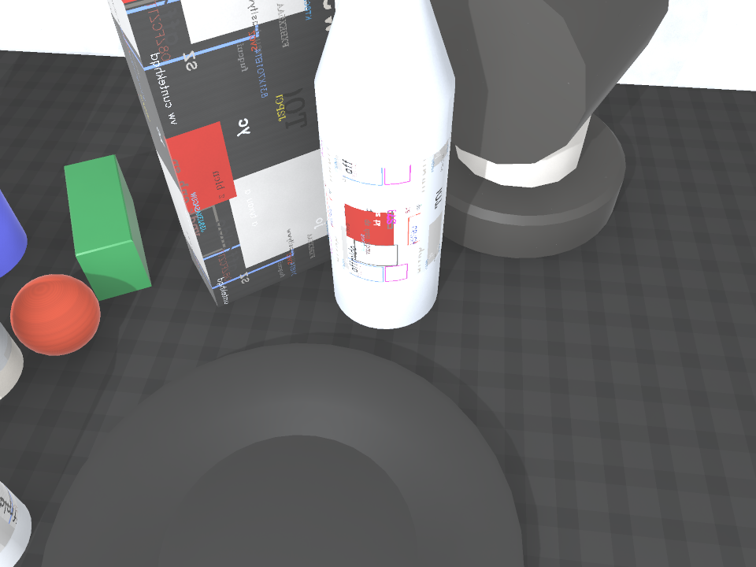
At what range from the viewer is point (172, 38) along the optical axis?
0.873ft

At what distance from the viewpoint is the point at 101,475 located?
0.302 metres

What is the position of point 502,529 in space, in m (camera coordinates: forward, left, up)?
(0.284, -0.052, -0.103)

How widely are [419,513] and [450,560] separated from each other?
25 mm

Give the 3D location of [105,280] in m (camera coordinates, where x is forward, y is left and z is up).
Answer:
(0.380, 0.153, 0.002)

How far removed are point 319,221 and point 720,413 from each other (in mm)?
231

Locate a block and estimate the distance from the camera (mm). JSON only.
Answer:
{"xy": [105, 227], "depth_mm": 373}

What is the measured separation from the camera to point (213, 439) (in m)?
0.325

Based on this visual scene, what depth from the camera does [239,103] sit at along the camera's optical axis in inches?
11.87

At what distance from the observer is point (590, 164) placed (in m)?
0.409

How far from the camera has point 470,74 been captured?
1.110 ft

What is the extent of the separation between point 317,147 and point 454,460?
166 mm

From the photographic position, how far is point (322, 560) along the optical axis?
291 millimetres

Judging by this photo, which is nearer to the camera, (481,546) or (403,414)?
(481,546)

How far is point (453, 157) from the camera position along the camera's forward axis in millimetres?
415

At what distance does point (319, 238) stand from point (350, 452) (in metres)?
0.127

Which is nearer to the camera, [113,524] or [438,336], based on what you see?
[113,524]
